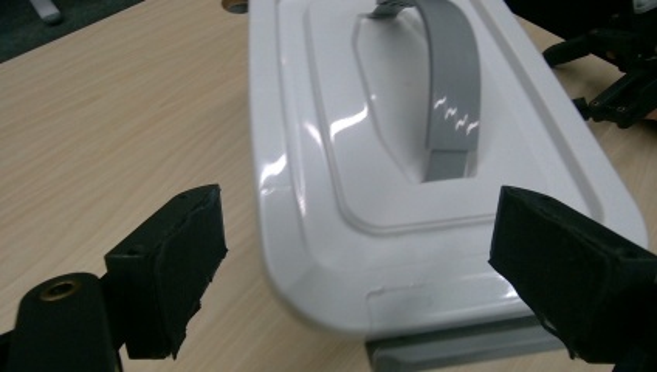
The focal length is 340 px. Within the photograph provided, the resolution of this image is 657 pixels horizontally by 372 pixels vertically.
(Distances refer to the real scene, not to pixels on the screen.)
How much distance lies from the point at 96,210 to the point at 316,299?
0.237 m

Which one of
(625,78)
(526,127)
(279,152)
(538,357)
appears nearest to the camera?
(279,152)

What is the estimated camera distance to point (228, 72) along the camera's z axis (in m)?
0.368

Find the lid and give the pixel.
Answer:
[433, 155]

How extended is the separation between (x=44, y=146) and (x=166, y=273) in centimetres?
34.2

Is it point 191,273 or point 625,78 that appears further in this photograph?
point 625,78

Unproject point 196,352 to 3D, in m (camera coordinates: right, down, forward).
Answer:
(-0.091, 0.114, 0.229)

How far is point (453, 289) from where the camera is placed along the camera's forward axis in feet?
0.460

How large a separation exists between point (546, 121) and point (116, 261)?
0.707ft

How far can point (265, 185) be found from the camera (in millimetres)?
153

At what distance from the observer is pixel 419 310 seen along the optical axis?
135 millimetres

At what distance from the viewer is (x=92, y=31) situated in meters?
0.394

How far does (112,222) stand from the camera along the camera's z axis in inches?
10.70

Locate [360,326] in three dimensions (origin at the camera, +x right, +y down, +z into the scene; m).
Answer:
(0.012, 0.054, 0.131)

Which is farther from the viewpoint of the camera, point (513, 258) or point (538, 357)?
point (538, 357)

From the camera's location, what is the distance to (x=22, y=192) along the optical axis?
0.926 ft

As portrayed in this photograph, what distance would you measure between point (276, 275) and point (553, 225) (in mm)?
98

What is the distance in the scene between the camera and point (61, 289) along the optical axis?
0.062 meters
